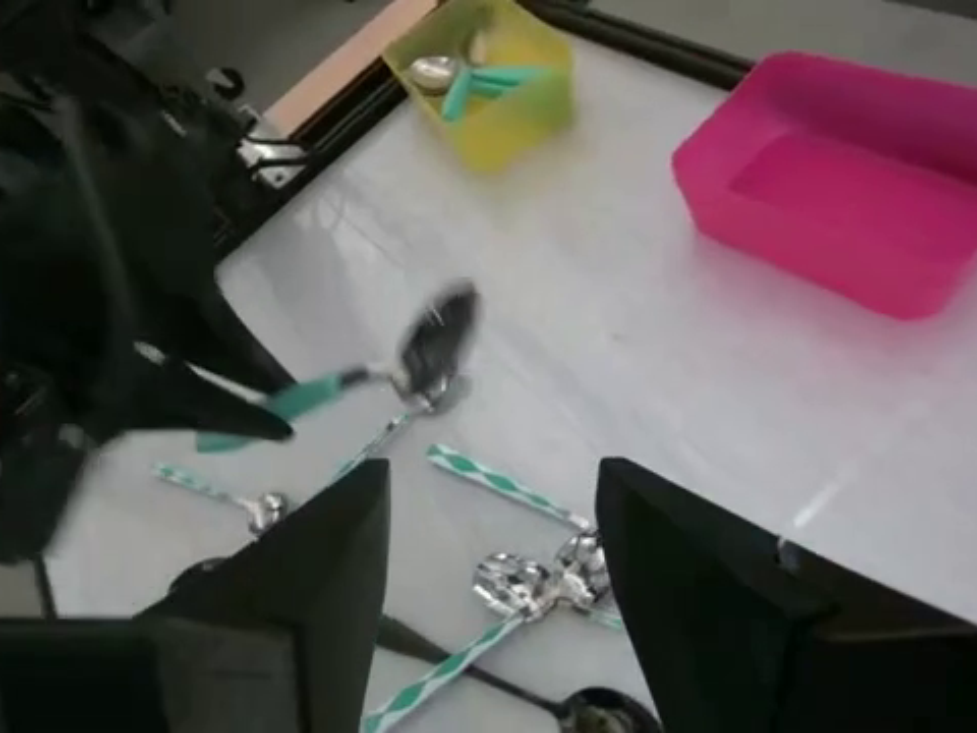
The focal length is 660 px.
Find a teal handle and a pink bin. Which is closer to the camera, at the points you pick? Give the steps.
Teal handle: at (440, 672), depth ~ 40.0 cm
Pink bin: at (861, 172), depth ~ 45.9 cm
Depths: 40.0 < 45.9
Answer: teal handle
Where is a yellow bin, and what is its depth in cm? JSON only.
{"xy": [509, 123], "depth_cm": 57.4}
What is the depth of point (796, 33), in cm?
161.2
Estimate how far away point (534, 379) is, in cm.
48.9
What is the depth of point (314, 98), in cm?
79.3
